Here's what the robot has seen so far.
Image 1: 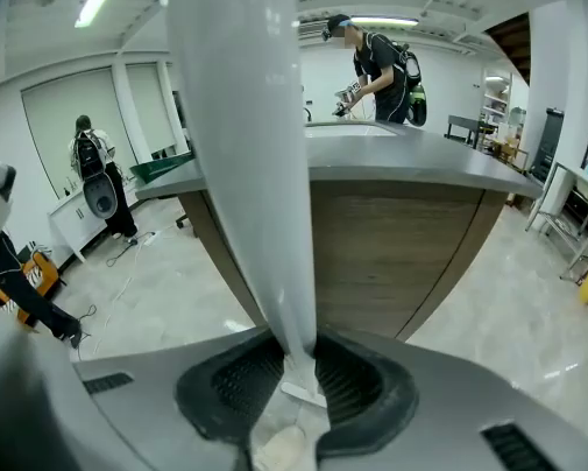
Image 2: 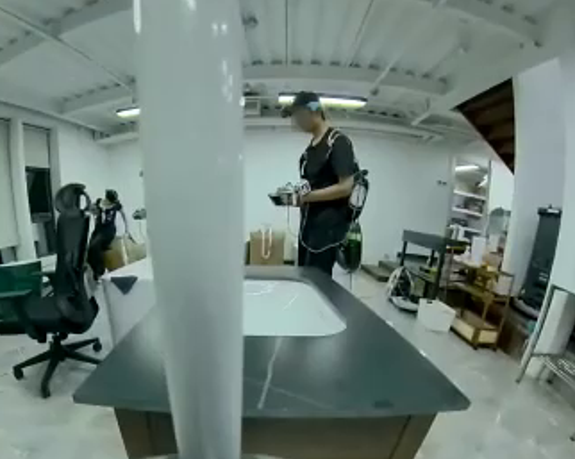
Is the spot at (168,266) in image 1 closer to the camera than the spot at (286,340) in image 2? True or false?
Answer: false
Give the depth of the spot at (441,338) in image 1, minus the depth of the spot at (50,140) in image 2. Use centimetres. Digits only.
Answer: -274
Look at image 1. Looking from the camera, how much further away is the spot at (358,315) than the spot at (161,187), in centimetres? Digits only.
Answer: 19
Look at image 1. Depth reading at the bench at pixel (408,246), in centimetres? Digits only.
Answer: 21
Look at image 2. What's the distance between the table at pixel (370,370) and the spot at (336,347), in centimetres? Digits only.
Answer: 7
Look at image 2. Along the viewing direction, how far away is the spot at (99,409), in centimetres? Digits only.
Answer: 92
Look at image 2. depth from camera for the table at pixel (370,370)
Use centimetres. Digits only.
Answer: 33
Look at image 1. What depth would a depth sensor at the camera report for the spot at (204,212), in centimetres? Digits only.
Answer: 24
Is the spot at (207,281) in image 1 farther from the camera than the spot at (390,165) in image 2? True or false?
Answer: false
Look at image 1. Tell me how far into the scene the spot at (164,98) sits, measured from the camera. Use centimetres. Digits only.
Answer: 252
